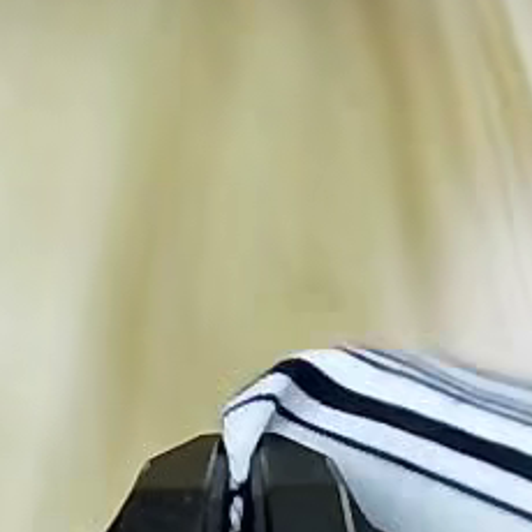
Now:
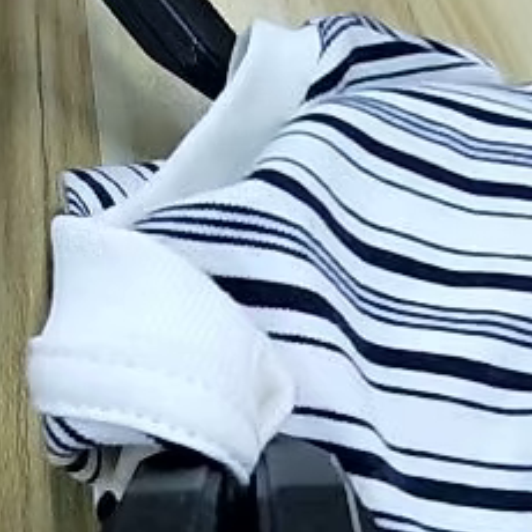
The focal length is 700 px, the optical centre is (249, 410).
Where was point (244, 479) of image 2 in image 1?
on the gripper
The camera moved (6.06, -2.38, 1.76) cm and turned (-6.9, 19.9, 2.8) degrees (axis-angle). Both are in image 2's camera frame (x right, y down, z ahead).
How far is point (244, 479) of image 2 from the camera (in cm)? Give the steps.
Match in image 1: it moves with the camera, so can't triangulate
Depth by eye ≈ 8.1 cm
